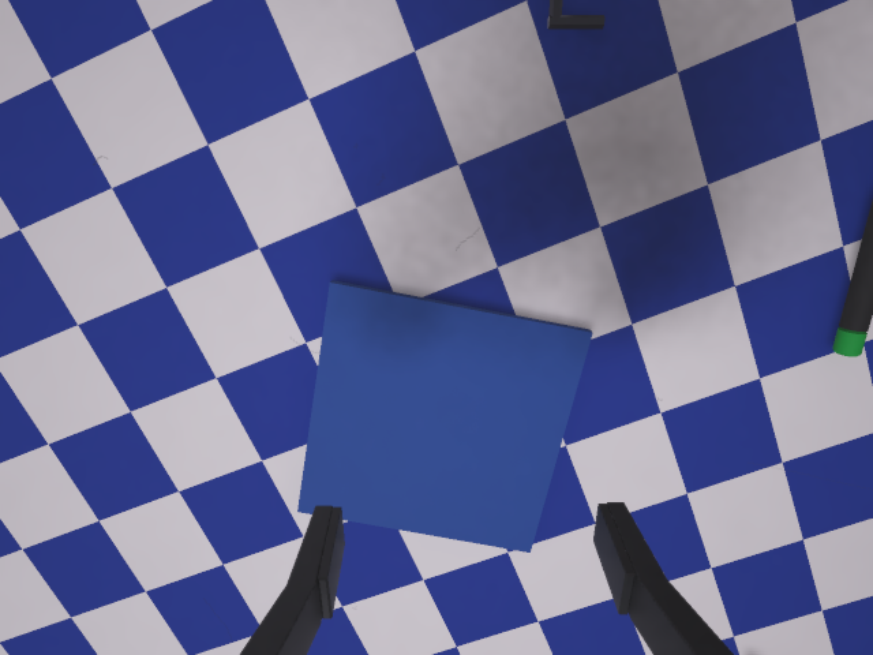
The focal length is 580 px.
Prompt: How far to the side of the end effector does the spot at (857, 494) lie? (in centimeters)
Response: Right by 16 centimeters

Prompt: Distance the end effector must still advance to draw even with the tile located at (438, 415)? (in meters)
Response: Around 0.07 meters

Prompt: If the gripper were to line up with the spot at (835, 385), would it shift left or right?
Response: Right

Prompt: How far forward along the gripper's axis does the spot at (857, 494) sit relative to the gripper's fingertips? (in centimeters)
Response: Around 7 centimeters

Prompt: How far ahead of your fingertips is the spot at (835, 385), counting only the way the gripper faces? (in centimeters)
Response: Around 7 centimeters

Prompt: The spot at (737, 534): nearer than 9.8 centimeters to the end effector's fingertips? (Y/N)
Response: N

